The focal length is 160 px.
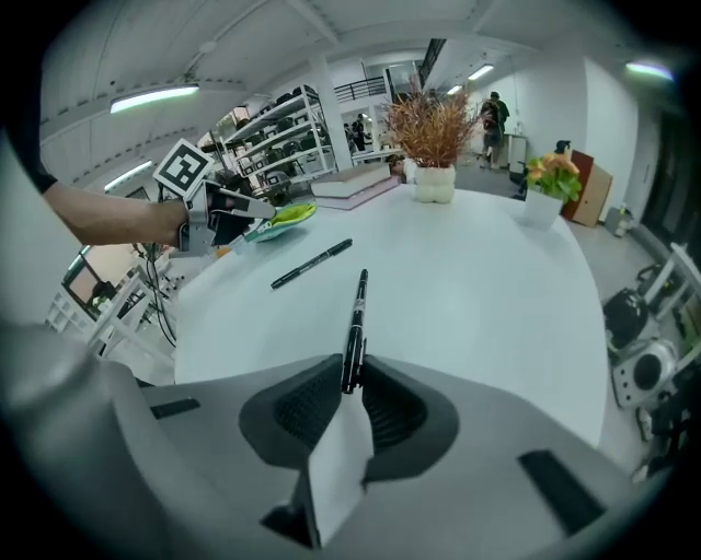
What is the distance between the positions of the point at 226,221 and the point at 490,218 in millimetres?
473

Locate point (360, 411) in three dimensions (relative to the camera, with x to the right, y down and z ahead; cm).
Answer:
(0.6, 10.2, 10.6)

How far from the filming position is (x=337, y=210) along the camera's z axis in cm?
42.8

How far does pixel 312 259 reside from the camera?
0.261 m

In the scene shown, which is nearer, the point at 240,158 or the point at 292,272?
the point at 292,272

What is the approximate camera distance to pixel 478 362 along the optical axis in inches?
4.32

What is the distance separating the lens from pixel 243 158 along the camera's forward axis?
99.47 inches

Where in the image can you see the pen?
(354,324)

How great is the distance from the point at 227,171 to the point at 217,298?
4309 millimetres

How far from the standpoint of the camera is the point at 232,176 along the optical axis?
2445 millimetres

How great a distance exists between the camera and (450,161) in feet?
0.890

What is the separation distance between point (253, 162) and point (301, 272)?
3727 mm

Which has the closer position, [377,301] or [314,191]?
[377,301]

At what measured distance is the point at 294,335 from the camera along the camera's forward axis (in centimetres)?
17.0

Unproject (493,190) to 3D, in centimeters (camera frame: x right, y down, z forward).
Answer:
(233.1, -145.6, 208.5)

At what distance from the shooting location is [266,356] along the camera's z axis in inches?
6.16

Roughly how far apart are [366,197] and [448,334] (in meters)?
0.403

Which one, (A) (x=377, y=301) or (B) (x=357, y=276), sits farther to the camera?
(B) (x=357, y=276)
